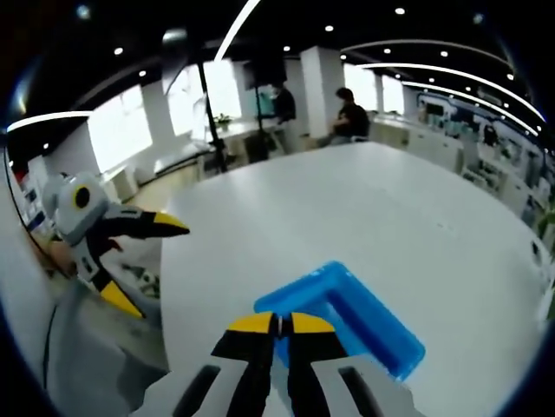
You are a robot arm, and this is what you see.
Q1. Estimate how far from the lens point <325, 328> is. Use cm.
A1. 8 cm

Q2. Camera-to-point <368, 292> range in cm?
A2. 18 cm

Q3. What's the range from the camera to point <289, 85> in cm?
A3. 345 cm

